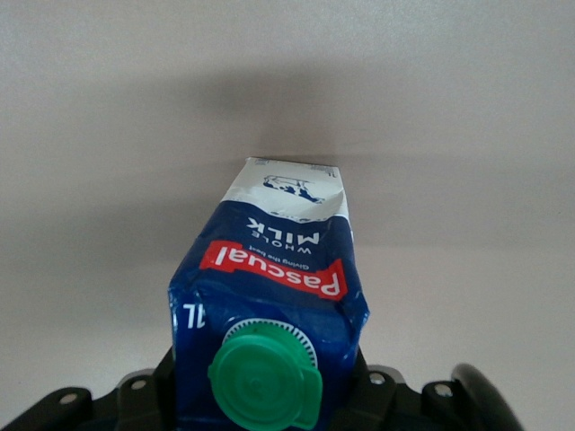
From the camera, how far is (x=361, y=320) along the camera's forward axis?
117 mm

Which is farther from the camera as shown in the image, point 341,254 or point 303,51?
point 303,51

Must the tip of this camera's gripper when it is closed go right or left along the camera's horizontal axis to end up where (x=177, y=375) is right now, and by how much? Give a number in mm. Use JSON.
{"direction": "left", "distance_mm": 28}

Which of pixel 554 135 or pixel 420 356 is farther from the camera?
pixel 420 356

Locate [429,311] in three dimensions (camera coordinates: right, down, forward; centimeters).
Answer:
(13.6, 9.2, 33.8)

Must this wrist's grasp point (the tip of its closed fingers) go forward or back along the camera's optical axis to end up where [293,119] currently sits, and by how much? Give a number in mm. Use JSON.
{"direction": "forward", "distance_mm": 102}

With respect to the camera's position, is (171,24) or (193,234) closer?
(171,24)

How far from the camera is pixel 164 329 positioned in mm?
378

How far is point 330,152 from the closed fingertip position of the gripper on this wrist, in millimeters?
163

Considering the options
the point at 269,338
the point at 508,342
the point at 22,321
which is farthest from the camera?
the point at 22,321

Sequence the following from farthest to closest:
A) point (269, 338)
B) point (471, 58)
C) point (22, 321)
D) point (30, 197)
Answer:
point (22, 321)
point (30, 197)
point (471, 58)
point (269, 338)

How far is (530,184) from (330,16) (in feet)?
0.66

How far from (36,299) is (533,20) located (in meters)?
0.51

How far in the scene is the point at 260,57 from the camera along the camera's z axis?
0.25 metres

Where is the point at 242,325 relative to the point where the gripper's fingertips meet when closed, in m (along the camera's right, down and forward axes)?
(-0.005, -0.024, -0.050)

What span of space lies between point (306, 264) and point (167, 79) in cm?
19.6

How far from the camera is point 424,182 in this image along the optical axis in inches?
11.03

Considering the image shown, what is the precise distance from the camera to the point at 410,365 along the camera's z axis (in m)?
0.37

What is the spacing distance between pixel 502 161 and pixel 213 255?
0.24 metres

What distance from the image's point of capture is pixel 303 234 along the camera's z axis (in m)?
0.17

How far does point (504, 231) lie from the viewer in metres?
0.29

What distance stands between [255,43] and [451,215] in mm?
206

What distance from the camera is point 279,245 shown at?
154mm

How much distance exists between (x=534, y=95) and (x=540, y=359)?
0.27 m

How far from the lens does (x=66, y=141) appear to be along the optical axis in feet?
0.94

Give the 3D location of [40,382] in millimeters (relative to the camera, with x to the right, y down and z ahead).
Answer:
(-318, 212, 440)

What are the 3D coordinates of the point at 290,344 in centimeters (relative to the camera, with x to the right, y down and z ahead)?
(0.0, 4.0, 10.8)
